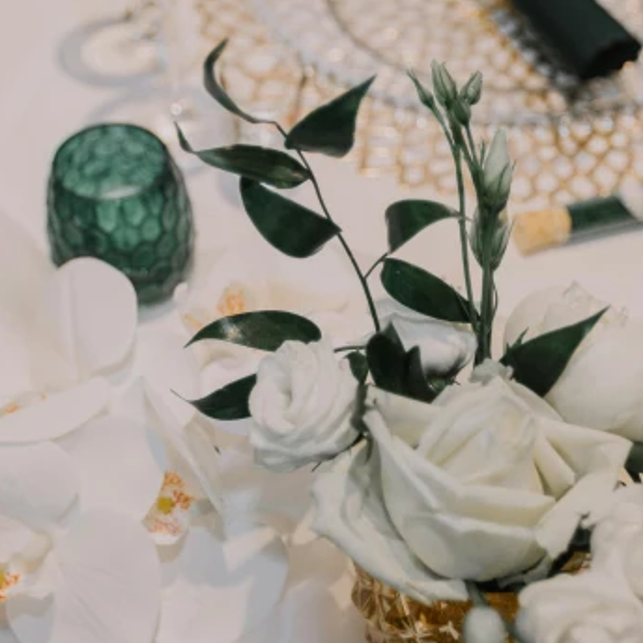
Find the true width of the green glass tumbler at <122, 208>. 7.3 centimeters
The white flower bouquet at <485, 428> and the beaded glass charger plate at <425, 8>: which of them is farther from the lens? the beaded glass charger plate
